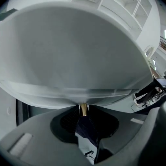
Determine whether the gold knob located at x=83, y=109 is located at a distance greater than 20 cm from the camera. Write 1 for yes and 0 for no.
0
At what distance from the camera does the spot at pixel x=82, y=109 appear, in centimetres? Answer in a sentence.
The distance between the lens and the spot at pixel x=82, y=109 is 9.4 cm.
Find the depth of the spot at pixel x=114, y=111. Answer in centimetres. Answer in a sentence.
In this image, the depth of the spot at pixel x=114, y=111 is roughly 5.3 cm.
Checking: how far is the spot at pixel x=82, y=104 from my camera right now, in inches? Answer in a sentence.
In this image, the depth of the spot at pixel x=82, y=104 is roughly 3.9 in.
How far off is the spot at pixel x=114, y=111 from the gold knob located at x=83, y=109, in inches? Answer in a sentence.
The actual distance between the gold knob located at x=83, y=109 and the spot at pixel x=114, y=111 is close to 2.4 in.
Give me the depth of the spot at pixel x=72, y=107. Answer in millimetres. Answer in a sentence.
Looking through the camera, the spot at pixel x=72, y=107 is about 80 mm away.
